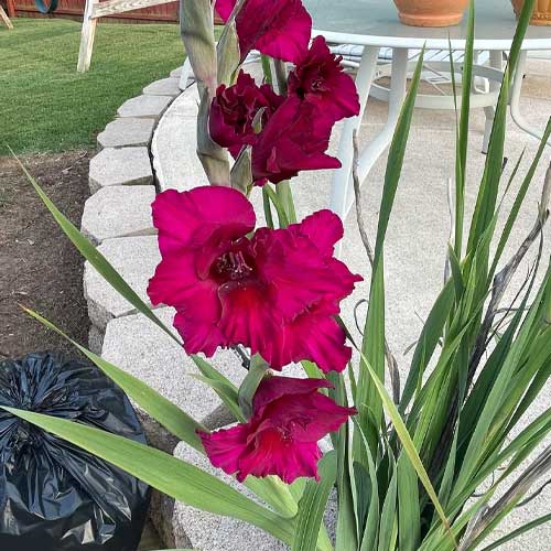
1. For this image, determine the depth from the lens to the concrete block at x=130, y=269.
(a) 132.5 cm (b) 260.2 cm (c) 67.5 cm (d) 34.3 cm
(b) 260.2 cm
